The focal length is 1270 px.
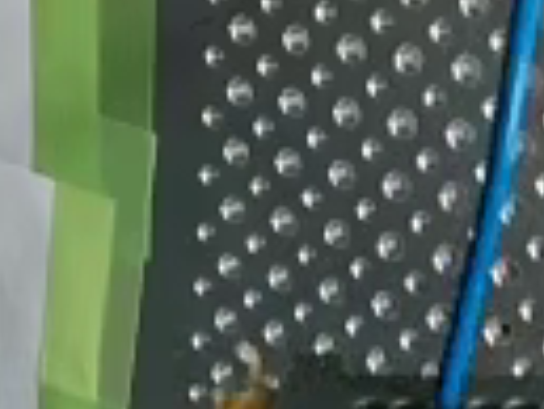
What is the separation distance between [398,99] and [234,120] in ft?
0.203

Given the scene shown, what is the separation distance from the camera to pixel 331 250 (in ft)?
1.384

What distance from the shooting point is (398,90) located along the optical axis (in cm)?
39.7

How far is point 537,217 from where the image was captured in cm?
38.1

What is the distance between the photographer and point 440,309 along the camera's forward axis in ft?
1.331

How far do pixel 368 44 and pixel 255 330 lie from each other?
0.361ft

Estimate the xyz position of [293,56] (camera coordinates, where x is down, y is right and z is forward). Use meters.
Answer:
(-0.047, 0.007, 0.414)

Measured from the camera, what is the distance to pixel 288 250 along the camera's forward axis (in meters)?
0.430

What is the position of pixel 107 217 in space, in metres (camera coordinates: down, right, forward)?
(0.005, -0.058, 0.467)

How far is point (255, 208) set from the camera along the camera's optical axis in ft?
1.422

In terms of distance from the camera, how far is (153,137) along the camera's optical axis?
0.449 meters

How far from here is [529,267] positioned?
0.385 metres

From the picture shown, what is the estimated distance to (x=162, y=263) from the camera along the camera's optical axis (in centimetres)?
45.8

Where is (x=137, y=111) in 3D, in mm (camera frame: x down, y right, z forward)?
(-32, -46, 451)

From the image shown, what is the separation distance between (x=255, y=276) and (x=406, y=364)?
6.2 cm
